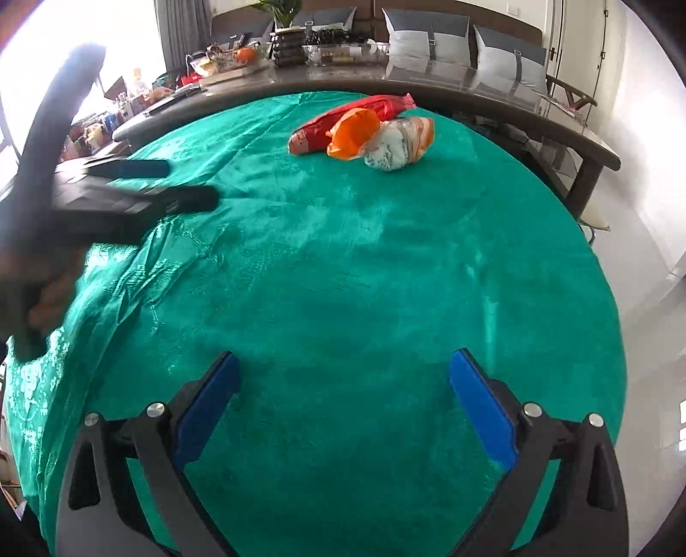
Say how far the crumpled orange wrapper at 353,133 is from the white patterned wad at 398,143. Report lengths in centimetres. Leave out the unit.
3.8
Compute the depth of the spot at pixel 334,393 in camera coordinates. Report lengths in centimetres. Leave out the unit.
10.7
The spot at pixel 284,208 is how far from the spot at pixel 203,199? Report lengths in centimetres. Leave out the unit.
6.1
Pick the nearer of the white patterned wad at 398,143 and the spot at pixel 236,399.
spot at pixel 236,399
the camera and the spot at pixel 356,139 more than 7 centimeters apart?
yes
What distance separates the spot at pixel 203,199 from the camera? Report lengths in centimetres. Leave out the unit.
13.5
